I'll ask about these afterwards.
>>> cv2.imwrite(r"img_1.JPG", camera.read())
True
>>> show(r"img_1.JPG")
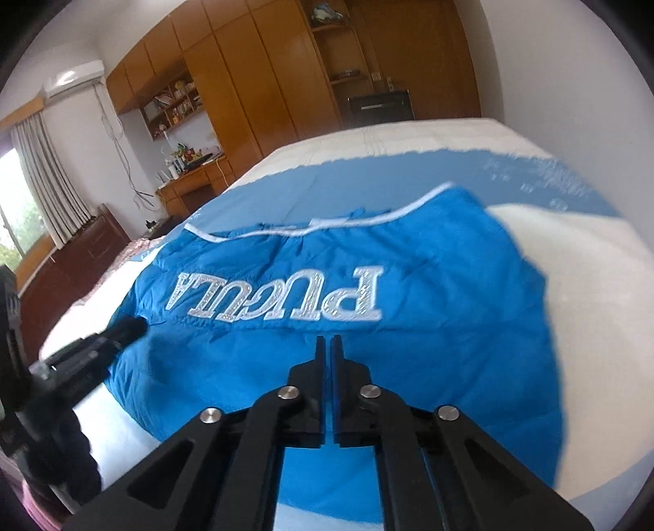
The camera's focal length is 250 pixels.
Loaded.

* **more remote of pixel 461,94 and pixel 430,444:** pixel 461,94
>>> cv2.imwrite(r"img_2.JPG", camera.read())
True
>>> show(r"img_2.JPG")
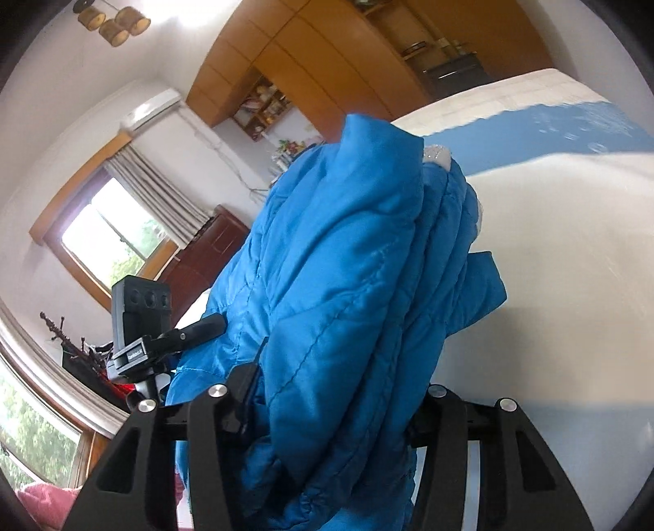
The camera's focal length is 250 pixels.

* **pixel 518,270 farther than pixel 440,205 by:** 0.3 ft
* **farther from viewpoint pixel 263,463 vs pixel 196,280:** pixel 196,280
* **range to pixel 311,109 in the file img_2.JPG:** 6.6 ft
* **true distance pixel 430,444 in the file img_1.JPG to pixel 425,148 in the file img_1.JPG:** 2.1 ft
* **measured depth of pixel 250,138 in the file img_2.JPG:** 9.7 ft
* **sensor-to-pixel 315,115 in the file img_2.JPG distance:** 6.7 ft
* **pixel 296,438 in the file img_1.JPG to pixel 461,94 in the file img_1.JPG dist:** 9.4 ft
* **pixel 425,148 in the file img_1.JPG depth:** 1.8 ft
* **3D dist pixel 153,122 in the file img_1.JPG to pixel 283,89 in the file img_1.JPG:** 6.4 ft
